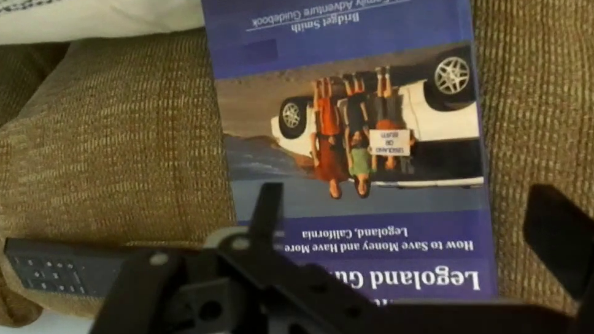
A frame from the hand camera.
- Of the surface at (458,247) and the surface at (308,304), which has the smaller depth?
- The surface at (308,304)
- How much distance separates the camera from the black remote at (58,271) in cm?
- Around 35.3 cm
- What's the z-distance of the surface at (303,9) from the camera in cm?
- Around 26.3 cm
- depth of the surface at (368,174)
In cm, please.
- Around 26.7 cm
